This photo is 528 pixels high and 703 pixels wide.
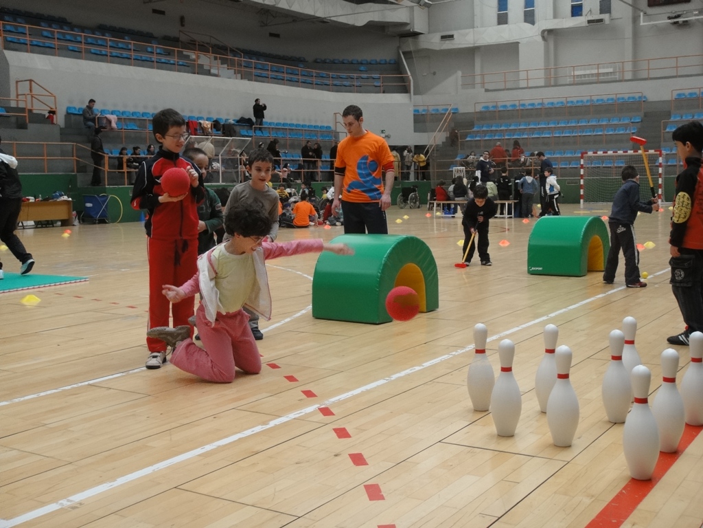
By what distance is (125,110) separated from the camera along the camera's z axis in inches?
1017

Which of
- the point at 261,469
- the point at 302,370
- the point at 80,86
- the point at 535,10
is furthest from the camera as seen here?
the point at 535,10

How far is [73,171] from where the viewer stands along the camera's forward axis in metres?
23.0

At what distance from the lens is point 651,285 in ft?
31.3

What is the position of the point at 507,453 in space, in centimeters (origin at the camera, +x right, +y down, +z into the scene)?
(77, 93, 388)

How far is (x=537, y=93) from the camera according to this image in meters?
33.8

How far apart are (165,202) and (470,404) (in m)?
2.67

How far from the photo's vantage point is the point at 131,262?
12.9m

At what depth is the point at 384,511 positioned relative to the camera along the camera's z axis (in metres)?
3.22

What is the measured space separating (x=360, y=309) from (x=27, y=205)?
15.8 metres

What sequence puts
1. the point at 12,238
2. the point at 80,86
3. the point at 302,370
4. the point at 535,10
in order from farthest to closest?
the point at 535,10
the point at 80,86
the point at 12,238
the point at 302,370

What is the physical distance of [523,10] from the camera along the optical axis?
115 feet

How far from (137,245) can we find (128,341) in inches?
375

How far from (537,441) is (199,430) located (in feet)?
5.96

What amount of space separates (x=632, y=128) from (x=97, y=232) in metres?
20.9

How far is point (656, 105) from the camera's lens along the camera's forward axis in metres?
31.2

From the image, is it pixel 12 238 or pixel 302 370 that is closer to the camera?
pixel 302 370

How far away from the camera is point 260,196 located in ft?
21.5

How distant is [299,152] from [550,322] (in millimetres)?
24679

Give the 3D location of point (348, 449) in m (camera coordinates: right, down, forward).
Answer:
(-0.02, 0.94, 3.98)

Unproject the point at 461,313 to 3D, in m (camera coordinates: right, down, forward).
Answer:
(1.11, 0.50, 7.91)

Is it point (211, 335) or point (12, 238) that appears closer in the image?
point (211, 335)
